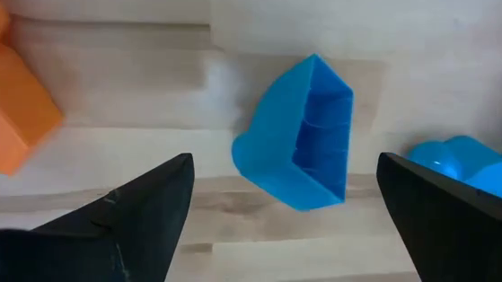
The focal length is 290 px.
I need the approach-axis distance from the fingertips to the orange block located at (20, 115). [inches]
0.8 in.
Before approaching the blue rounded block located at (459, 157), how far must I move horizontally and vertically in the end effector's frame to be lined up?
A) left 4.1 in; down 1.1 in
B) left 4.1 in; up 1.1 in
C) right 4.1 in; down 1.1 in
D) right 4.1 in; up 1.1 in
C
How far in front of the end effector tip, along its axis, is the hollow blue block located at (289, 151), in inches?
0.3 in.
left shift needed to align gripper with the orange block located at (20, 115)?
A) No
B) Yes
B
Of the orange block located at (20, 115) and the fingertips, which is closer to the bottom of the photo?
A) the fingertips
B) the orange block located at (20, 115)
A
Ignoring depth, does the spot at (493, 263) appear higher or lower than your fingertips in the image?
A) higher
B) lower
B
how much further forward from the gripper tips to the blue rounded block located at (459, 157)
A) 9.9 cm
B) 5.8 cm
B
